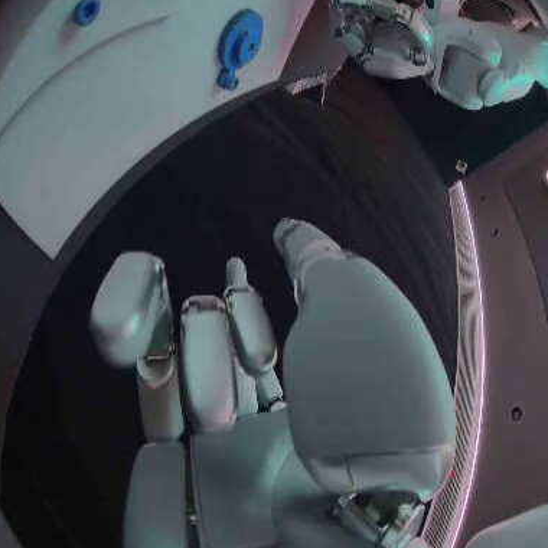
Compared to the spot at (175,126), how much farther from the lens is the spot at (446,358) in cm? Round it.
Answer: 73 centimeters.
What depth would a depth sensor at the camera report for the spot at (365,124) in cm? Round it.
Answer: 120 centimeters.
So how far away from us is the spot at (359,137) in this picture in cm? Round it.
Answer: 110 centimeters.
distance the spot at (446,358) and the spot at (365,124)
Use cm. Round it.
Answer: 145 centimeters.
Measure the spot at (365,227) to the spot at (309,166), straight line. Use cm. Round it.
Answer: 36 centimeters.
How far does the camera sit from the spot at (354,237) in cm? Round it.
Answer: 83 centimeters.
